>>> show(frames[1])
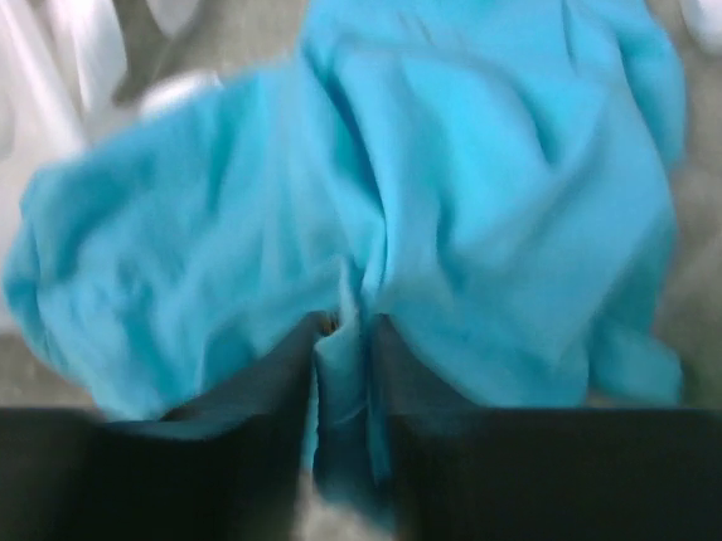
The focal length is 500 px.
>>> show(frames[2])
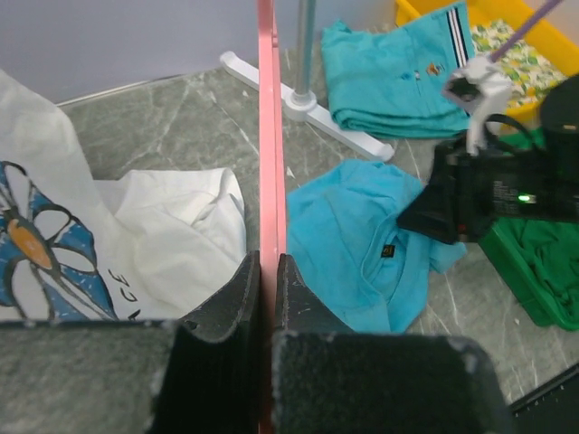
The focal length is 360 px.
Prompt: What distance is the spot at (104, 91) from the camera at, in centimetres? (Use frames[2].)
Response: 64.9

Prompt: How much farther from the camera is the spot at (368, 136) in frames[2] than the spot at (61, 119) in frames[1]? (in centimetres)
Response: 33.7

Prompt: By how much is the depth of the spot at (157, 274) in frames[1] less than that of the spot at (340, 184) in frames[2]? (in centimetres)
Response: 26.3

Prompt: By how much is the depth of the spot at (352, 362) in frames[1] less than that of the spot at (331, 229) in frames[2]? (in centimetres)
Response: 35.3

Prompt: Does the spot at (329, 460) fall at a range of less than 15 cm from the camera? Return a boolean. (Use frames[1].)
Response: true

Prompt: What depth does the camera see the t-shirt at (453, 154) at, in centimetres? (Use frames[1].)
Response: 16.2

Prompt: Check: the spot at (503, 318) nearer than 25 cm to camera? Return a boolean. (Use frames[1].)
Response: true

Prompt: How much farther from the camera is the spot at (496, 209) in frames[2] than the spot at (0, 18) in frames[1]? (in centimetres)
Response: 6.3

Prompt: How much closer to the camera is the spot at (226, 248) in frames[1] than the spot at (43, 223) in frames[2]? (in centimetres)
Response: 9.4

